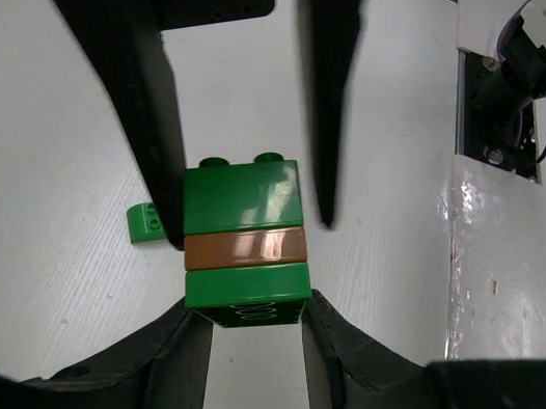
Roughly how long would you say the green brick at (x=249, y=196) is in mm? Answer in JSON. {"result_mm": 31}
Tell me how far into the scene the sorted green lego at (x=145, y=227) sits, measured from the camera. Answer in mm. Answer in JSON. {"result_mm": 374}
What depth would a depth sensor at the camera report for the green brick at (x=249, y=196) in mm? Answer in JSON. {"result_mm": 109}
